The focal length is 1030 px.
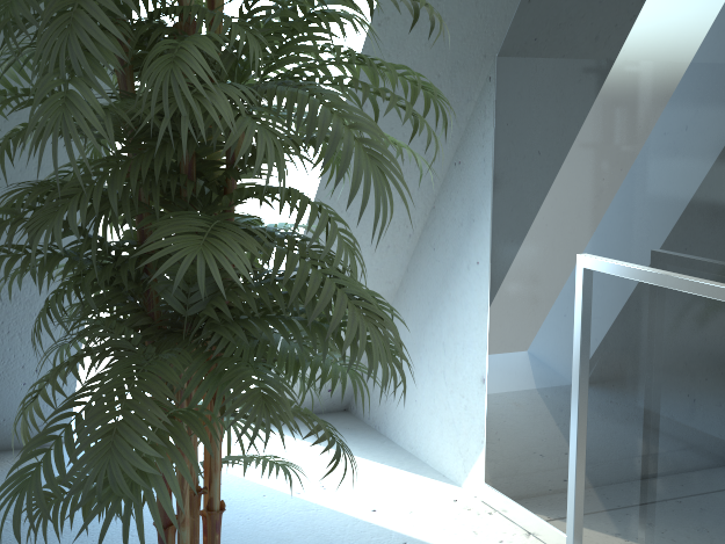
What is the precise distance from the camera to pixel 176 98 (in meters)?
1.38

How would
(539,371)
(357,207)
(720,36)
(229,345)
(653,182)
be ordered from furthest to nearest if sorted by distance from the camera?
(357,207) → (539,371) → (653,182) → (720,36) → (229,345)

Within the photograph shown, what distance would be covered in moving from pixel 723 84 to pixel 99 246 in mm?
1374

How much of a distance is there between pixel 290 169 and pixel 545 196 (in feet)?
3.01

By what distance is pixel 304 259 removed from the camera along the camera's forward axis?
5.40ft

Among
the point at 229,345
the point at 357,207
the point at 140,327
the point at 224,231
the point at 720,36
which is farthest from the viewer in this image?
the point at 357,207

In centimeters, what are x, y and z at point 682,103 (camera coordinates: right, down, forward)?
(73, -38, 236)

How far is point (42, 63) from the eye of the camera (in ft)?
4.79

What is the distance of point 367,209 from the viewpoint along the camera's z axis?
10.9 ft

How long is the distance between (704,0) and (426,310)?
5.02 ft

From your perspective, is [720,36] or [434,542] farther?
[434,542]

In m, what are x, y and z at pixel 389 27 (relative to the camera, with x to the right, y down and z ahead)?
(0.07, -0.68, 2.82)

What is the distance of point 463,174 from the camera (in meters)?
3.24

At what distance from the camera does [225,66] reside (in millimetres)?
1708

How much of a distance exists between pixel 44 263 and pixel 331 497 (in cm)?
180

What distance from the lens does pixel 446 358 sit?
341 cm

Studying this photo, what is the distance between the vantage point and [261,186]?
1.73 metres

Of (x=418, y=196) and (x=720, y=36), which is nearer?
(x=720, y=36)

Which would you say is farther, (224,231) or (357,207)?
(357,207)

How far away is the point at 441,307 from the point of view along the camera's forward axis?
342 cm

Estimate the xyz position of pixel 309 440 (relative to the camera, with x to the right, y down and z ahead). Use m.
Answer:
(-0.20, 0.61, 3.79)

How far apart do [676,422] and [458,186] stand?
3.65 feet

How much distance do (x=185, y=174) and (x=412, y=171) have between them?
1631 millimetres
